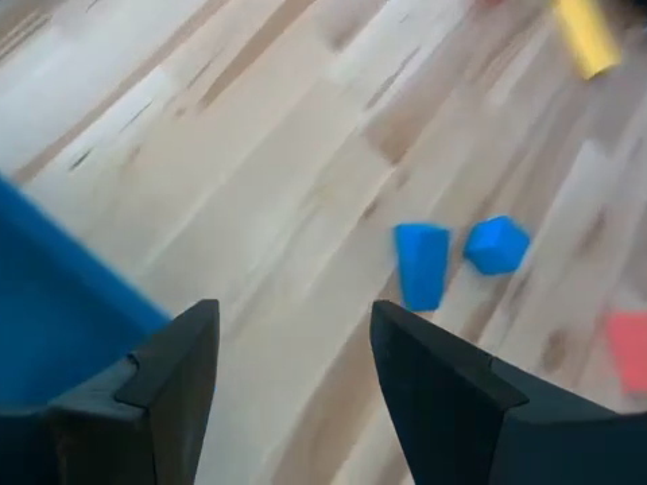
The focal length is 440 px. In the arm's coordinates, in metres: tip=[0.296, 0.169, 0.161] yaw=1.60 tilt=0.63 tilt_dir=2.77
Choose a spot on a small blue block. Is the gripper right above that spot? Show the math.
Small blue block: pixel (498, 241)
Where the gripper would land: (203, 337)
Error right in the picture ≈ 0.209 m
Error up in the picture ≈ 0.068 m
Picture right, in the arm's axes = (cos(yaw), sin(yaw)) = (cos(1.60), sin(1.60)) = (-0.029, 1.000)
Picture up, in the arm's axes = (-sin(yaw), cos(yaw)) = (-1.000, -0.029)
Move = error right × picture right + error up × picture up = 0.209 × (-0.029, 1.000) + 0.068 × (-1.000, -0.029) = (-0.074, 0.207) m
Target = tip + move = (0.296, 0.169) + (-0.074, 0.207) = (0.222, 0.376) m
Length of the move = √((-0.074)² + 0.207²) = 0.220 m
Lined up (within 0.02 m)? 0.220 ≥ 0.02, so no
